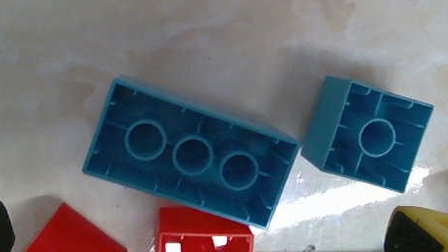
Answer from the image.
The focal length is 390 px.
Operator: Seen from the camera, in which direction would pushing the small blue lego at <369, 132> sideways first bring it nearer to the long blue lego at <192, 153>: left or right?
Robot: Left.
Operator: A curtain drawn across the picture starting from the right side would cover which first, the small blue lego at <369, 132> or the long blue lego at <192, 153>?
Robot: The small blue lego.
